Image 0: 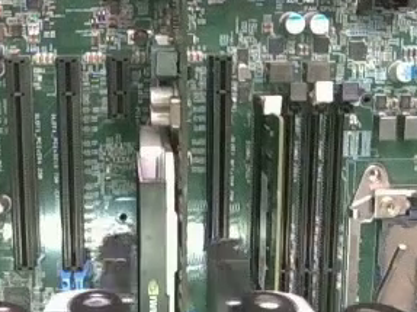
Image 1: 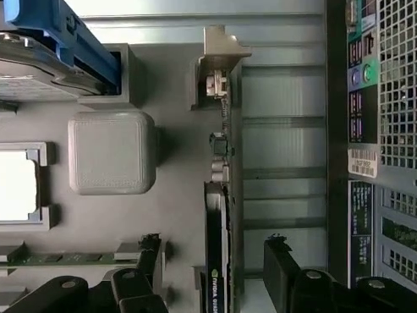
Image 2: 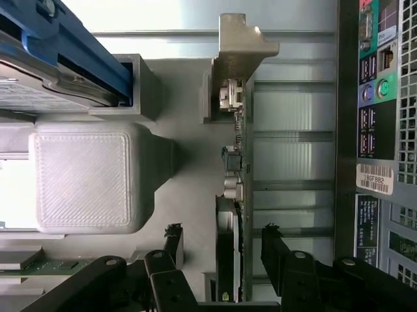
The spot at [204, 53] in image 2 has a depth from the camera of 202 mm.
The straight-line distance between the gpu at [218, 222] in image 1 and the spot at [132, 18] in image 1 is 170 mm.
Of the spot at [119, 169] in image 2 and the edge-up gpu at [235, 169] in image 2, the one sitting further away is the edge-up gpu at [235, 169] in image 2.
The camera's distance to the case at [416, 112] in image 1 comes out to 173 mm.
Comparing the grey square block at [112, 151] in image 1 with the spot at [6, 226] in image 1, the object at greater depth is the spot at [6, 226] in image 1.
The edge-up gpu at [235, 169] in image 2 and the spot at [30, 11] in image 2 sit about 98 mm from each other.
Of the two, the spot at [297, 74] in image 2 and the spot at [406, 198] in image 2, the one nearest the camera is the spot at [406, 198] in image 2.
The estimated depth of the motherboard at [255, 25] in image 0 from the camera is 233 mm.
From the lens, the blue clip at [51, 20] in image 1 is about 104 mm away.
